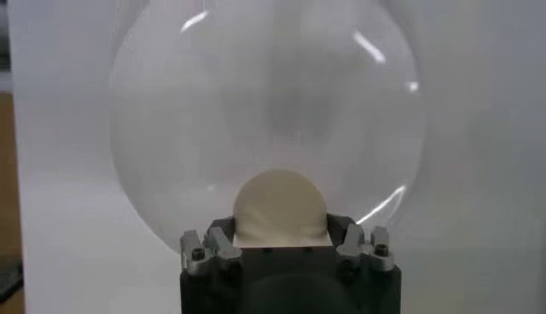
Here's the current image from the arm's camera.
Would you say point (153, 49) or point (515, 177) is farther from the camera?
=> Point (515, 177)
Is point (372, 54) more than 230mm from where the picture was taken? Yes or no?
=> Yes
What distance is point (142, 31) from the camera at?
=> 268mm
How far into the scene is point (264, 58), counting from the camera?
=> 294mm
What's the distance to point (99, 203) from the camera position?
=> 296mm
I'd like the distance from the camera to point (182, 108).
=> 291mm
